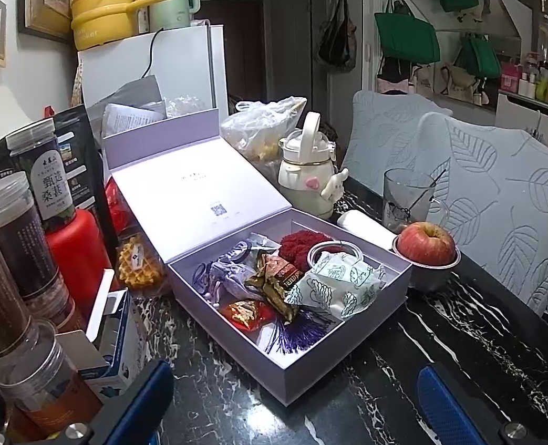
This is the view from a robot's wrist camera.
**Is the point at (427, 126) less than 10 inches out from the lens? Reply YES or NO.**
NO.

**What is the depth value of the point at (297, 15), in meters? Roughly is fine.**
About 2.94 meters.

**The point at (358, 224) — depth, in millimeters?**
About 520 millimeters.

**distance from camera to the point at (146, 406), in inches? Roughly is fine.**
About 3 inches.

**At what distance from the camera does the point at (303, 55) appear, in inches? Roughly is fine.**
About 121 inches.

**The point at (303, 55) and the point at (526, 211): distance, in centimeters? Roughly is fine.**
About 313 centimeters.

